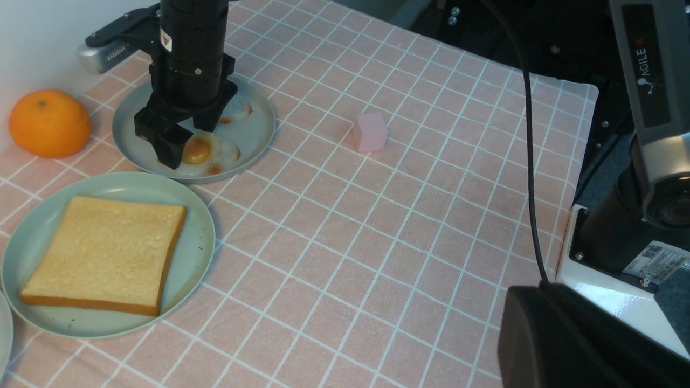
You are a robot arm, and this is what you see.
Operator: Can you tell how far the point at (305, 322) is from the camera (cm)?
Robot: The camera is 48.1 cm from the point at (305, 322).
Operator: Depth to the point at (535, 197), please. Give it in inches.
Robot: The camera is 24.9 in from the point at (535, 197).
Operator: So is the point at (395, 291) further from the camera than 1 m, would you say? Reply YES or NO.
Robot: NO
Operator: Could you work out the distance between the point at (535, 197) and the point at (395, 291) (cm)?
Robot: Close to 24.5 cm.
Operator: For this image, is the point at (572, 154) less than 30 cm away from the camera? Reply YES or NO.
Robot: NO
